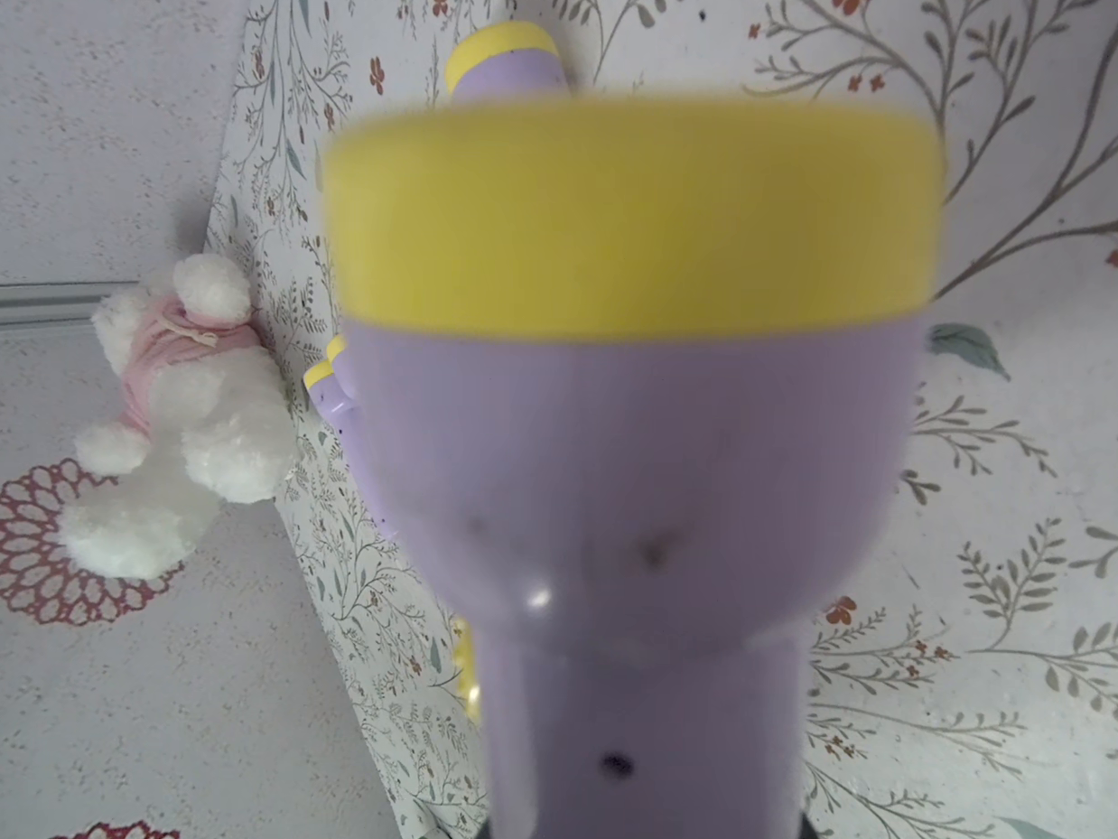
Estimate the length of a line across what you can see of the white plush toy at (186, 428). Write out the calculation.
True size ≈ 25.3 cm
Endpoints: (164, 573), (214, 253)
Size in the image = √((214 - 164)² + (573 - 253)²) = 324 px
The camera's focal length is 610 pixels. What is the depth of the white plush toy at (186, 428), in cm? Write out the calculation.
Depth = focal length × true size / size in the image = 610 × 25.3 / 324 = 47.6 cm
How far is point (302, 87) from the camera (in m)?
0.40
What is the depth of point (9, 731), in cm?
57.8
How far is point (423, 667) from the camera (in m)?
0.53
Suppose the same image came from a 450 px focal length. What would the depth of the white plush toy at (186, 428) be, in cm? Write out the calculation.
Depth = focal length × true size / size in the image = 450 × 25.3 / 324 = 35.1 cm
